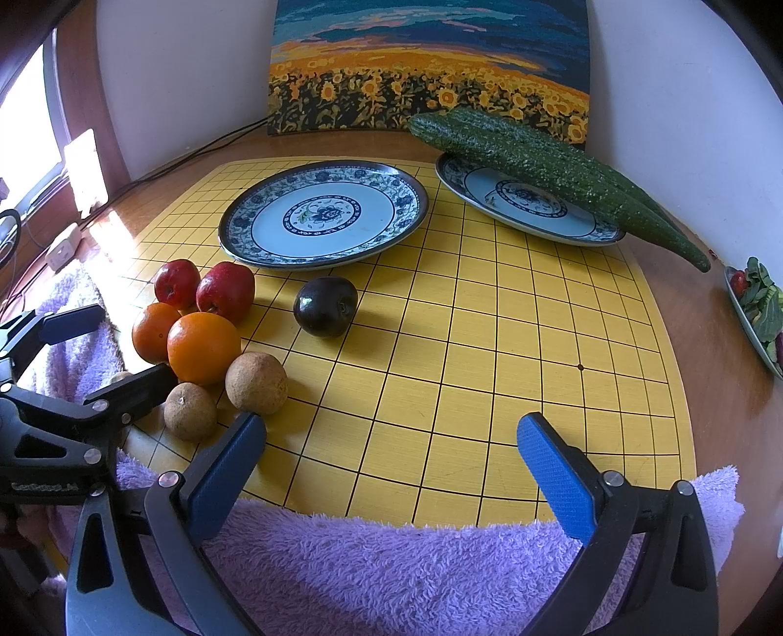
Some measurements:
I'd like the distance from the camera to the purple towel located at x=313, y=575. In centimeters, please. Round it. 6 cm
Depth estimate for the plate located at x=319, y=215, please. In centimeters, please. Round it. 20 cm
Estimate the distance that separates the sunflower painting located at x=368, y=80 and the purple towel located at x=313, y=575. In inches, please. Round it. 20 in
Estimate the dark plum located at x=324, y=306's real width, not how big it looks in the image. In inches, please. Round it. 1 in
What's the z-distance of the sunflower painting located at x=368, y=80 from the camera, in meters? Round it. 0.32 m
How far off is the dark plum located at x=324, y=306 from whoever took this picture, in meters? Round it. 0.12 m
